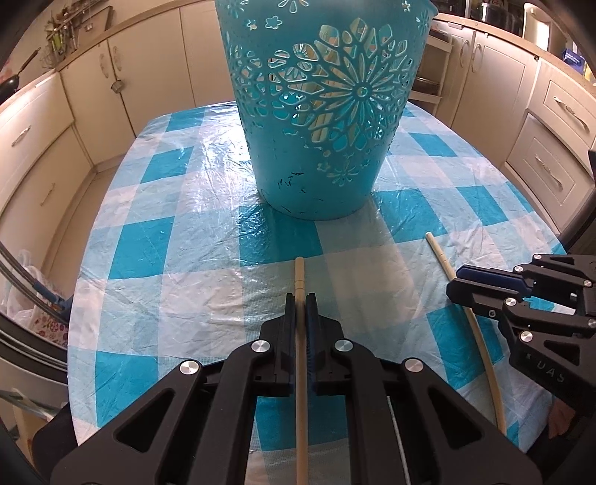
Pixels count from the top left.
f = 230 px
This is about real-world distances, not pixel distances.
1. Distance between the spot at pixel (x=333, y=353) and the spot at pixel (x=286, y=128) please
The vector from the spot at pixel (x=333, y=353) to the spot at pixel (x=286, y=128) has a length of 10.6 cm.
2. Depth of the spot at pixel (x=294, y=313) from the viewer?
The depth of the spot at pixel (x=294, y=313) is 10.1 cm.
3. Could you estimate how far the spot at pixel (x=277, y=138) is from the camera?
Seen from the camera, the spot at pixel (x=277, y=138) lies at a depth of 11.8 cm.
